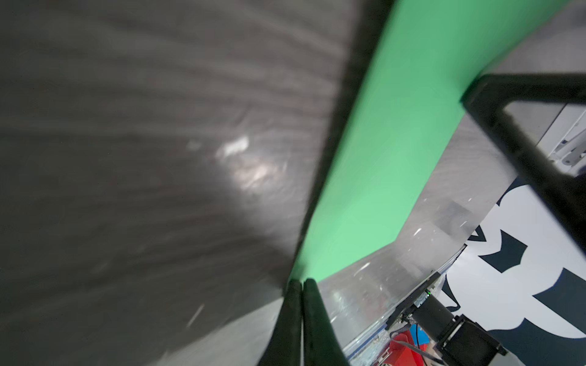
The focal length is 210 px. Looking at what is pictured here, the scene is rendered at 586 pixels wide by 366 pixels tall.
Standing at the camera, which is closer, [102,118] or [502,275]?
[102,118]

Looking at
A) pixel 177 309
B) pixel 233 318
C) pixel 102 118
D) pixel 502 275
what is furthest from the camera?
pixel 502 275

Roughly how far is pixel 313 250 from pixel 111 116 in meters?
0.079

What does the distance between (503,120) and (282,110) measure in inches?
3.77

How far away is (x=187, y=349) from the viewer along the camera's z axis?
0.242ft

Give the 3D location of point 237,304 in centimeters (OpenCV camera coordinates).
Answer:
(-2.4, 4.6, 7.8)

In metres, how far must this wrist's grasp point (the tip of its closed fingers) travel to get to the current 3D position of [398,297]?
0.318

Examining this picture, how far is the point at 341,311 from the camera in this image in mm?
172

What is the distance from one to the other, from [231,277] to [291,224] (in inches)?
1.00

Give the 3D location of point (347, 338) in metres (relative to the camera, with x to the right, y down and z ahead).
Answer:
(0.057, 0.185, 0.248)

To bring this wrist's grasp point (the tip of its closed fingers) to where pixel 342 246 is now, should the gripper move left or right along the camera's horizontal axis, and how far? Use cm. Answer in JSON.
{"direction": "right", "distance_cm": 2.3}

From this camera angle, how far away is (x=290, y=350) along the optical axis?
0.058 metres

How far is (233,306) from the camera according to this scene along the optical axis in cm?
7.7

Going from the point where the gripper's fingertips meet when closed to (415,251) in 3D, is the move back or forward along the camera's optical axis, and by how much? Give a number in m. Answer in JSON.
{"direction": "forward", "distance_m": 0.133}

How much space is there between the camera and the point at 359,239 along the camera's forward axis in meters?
0.115

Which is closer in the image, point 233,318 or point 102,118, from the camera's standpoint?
point 102,118

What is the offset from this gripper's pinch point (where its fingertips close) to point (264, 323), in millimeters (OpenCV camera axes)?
(-16, 16, 5)

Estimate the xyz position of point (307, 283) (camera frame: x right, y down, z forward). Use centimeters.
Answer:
(0.4, 4.3, 8.8)

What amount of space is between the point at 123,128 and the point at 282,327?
0.217ft

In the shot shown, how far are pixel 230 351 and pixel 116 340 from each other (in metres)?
0.056

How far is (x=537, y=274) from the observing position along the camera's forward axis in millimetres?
518

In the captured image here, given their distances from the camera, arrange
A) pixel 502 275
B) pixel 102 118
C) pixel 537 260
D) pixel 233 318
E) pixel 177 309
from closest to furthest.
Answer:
pixel 102 118, pixel 177 309, pixel 233 318, pixel 537 260, pixel 502 275

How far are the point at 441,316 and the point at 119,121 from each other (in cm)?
52.9

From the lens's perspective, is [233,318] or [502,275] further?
[502,275]

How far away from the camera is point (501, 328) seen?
1.882ft

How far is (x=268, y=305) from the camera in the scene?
9.2cm

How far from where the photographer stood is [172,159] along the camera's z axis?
0.130 feet
